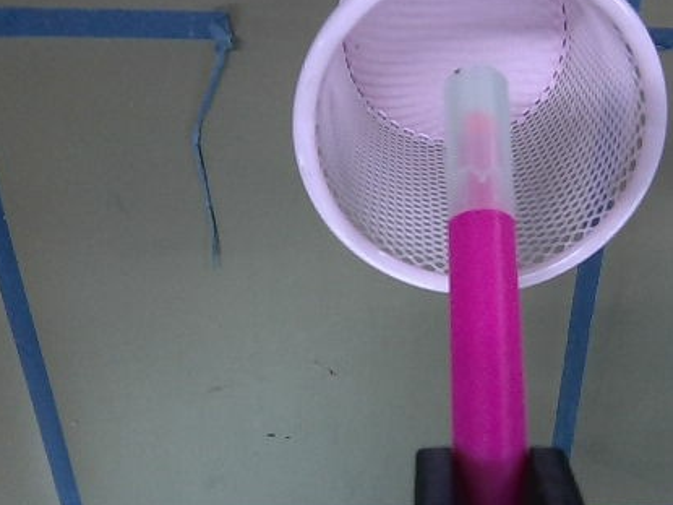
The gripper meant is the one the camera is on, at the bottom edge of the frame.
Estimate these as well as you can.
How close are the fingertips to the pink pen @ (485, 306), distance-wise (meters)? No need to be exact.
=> 0.04 m
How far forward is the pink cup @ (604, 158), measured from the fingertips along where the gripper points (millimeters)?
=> 59 mm
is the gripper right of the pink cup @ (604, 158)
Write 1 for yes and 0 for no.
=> 0
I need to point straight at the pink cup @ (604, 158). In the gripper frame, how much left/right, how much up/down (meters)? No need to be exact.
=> right: 0.04 m, then up: 0.07 m
